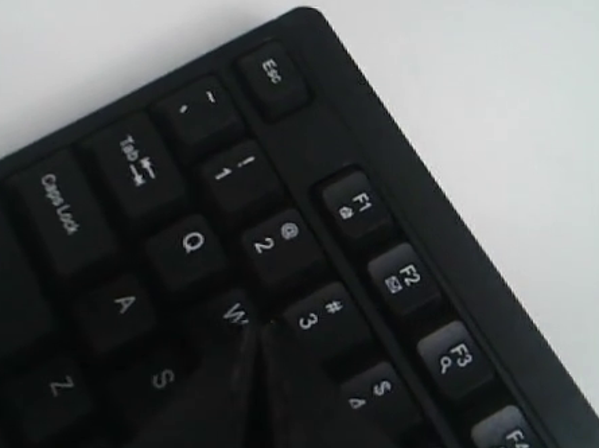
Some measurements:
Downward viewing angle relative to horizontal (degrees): 73°
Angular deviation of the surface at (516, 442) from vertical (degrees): 89°
